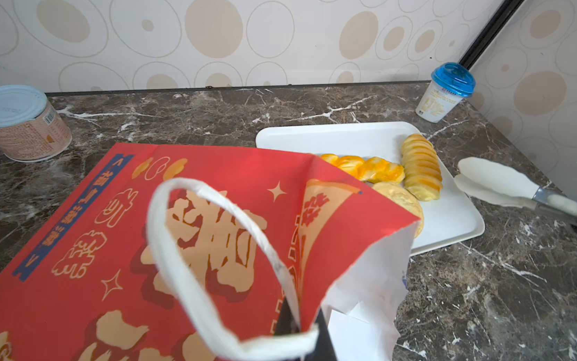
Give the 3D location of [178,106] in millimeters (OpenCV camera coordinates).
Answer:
(-206, -132, 449)

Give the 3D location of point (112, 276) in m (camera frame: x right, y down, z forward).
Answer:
(-0.111, 0.057, 0.155)

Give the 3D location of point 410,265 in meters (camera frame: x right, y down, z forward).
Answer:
(0.188, 0.122, 0.353)

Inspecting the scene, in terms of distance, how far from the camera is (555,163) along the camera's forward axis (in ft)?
1.89

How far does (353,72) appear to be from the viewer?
2.061ft

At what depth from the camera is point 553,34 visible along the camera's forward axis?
0.54 m

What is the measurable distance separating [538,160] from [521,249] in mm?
372

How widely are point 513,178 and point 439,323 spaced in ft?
0.68

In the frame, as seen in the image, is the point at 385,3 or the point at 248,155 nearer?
the point at 248,155

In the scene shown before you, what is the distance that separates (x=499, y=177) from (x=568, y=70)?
20.53 inches

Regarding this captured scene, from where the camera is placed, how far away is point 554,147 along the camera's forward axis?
22.53 inches

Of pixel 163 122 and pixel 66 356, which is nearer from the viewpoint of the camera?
pixel 66 356

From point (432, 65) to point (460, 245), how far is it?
56.9 cm

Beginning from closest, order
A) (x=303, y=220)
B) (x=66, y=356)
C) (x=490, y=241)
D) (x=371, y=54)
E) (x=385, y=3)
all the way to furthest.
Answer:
(x=303, y=220) < (x=66, y=356) < (x=490, y=241) < (x=385, y=3) < (x=371, y=54)

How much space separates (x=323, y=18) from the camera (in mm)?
499

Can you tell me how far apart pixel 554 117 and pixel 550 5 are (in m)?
0.26

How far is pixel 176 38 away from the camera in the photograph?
440mm

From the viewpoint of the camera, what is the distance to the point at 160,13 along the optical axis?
0.40 meters

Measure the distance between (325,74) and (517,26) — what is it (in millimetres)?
551

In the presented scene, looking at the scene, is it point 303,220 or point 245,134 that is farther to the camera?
point 245,134

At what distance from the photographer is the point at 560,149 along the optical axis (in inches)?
22.23

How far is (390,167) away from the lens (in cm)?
41.3

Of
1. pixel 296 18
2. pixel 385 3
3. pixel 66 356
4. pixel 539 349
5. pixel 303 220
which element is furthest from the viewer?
pixel 385 3
